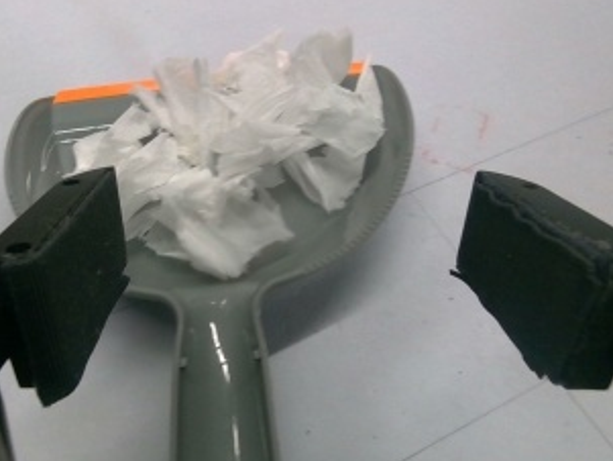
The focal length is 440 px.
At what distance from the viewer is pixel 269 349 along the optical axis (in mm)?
165

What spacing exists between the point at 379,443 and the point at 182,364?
0.235 ft

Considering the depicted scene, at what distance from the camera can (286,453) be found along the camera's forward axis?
146mm

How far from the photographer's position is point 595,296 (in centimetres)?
7.1

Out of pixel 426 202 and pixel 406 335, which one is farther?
pixel 426 202

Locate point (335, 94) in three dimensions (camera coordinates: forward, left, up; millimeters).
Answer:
(194, -12, 59)

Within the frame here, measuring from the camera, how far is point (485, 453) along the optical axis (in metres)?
0.151

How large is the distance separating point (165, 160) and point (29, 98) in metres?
0.113

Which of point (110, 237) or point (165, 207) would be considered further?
point (165, 207)

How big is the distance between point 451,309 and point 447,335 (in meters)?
0.011

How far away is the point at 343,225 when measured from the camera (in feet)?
0.628

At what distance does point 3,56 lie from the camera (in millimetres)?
248

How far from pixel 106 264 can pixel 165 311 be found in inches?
3.43

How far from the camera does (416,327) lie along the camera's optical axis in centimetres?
17.3

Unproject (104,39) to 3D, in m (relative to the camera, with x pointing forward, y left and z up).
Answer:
(0.259, 0.123, 0.116)

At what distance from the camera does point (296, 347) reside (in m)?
0.166

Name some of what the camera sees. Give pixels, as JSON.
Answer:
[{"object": "dustpan", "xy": [229, 390]}]
